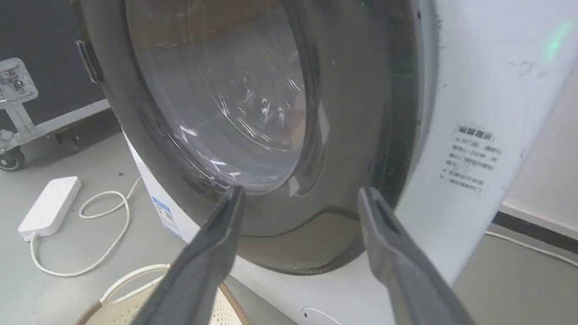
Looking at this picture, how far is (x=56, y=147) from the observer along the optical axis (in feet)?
3.849

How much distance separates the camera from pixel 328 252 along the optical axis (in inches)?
10.12

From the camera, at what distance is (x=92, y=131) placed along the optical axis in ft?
4.171

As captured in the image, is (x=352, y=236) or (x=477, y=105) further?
(x=352, y=236)

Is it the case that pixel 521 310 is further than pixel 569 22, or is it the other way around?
pixel 521 310

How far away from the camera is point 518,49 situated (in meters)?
0.152

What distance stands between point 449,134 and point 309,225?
5.37 inches

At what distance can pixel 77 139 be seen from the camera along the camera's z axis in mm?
1122

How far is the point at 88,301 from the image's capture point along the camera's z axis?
0.608m

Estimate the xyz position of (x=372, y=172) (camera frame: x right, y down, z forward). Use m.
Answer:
(0.054, 0.006, 0.183)

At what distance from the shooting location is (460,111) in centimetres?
18.5

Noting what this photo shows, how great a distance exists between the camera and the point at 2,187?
0.966m

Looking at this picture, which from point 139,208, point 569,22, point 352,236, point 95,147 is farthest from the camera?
point 95,147

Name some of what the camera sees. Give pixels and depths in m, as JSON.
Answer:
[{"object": "door", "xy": [353, 117], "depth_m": 0.176}]

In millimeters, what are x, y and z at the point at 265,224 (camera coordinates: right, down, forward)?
(-27, 70, 315)

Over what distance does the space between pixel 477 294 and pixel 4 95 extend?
1395 millimetres

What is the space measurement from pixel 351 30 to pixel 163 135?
0.373 metres

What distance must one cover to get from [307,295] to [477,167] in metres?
0.339
